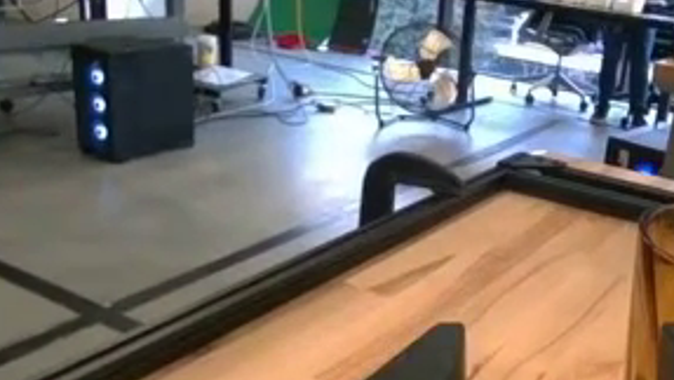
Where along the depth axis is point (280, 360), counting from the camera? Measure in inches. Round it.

18 in

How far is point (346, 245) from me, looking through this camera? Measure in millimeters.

598 mm

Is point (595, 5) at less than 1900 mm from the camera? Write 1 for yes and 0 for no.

0

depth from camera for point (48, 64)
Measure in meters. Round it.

3.96 m

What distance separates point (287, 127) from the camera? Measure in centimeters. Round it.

427 cm

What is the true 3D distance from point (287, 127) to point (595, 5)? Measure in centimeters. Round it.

176 cm

